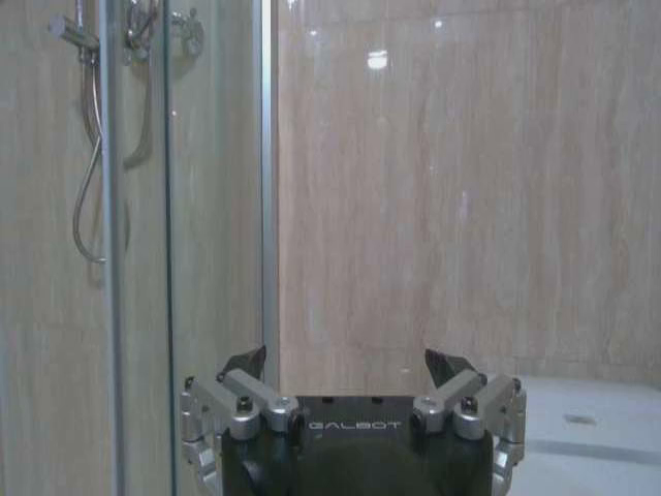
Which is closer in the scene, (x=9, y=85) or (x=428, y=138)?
(x=428, y=138)

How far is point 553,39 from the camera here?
732mm

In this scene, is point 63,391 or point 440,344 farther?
point 63,391

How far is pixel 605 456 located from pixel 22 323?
141.9 cm

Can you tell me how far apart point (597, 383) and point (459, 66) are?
1.881 feet

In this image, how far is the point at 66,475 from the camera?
978mm

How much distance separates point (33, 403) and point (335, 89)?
1.122m

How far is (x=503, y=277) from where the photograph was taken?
76.7cm

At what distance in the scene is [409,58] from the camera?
30.83 inches

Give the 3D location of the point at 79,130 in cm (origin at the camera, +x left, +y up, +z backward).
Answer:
(72.0, 25.5, -91.7)

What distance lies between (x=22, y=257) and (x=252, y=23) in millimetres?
860

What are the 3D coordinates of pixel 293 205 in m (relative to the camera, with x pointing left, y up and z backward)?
(0.107, 0.090, -0.842)

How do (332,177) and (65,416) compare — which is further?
(65,416)

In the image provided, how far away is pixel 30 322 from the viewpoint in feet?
3.196

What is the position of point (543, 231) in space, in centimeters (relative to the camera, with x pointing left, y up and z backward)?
(-46.9, 3.5, -74.7)

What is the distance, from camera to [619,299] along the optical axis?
0.731 m

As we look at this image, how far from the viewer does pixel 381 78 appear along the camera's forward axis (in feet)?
2.606

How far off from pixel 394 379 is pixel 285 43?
688 millimetres

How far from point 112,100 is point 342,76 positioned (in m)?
0.532

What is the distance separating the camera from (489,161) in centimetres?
75.8

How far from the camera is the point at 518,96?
2.439ft
